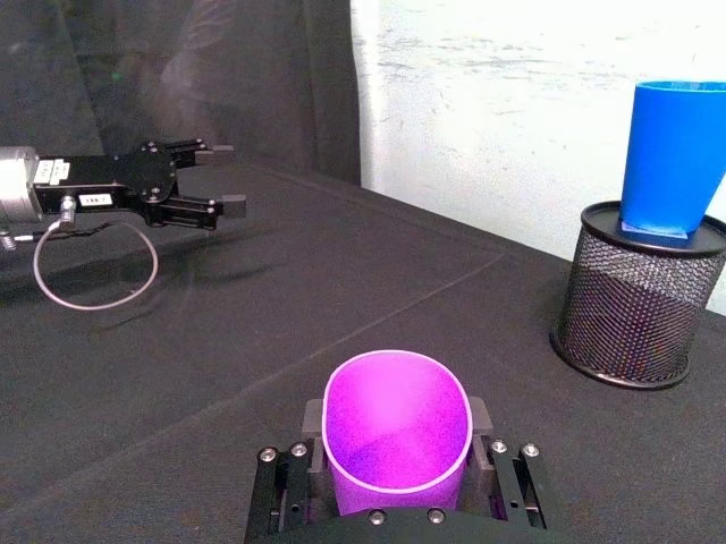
From where this photo was taken, how far away is the purple cup at (396,436)? Write numbers in words. One hundred seventy-six millimetres.
Based on this photo, what's the distance between pixel (692,18) and the purple cup at (396,436)? Write numbers in words. Six hundred eleven millimetres.
Report the depth value at pixel (381,217). Write numbers in words. Five hundred sixty-three millimetres.
How much more depth does pixel (692,18) have than pixel (411,348)? Write numbers in words. One hundred eighty-one millimetres.
Could you check if pixel (221,508) is closer to the camera than 100 millimetres? (Y/N) N.
How far are pixel (411,348) and pixel (381,217) from each other? Write numbers in words. Two hundred sixty-six millimetres.
Pixel (154,282) and pixel (326,133): which is further from the camera? Pixel (326,133).
Please tell me the depth of pixel (380,188) as seen from the camera. Write numbers in words. One thousand eighty-one millimetres.
